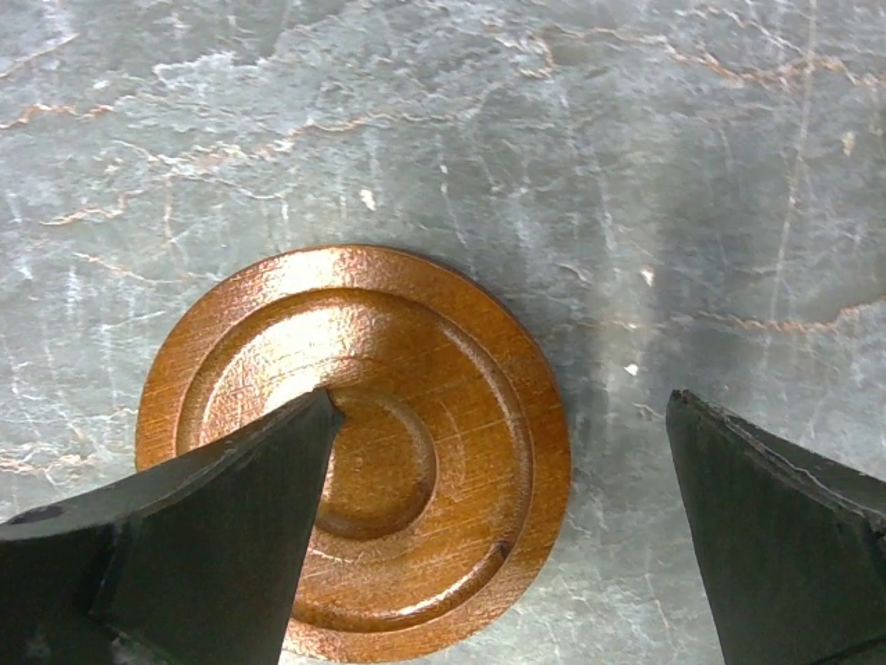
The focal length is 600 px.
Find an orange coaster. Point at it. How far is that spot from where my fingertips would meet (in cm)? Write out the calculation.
Where the fingertips would meet: pixel (497, 401), depth ~ 15.0 cm
Orange coaster: pixel (353, 319), depth ~ 15.0 cm
Forward = object depth - fingertip depth = 15.0 - 15.0 = 0.0 cm
Right of the fingertips ~ -3.6 cm
Down from the fingertips ~ -2.1 cm
Distance = sqrt(forward**2 + right**2 + down**2) = sqrt(0.0**2 + (-3.6)**2 + (-2.1)**2) = 4.2 cm
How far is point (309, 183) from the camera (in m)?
0.149
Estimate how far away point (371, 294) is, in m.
0.149
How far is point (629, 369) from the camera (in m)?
0.154
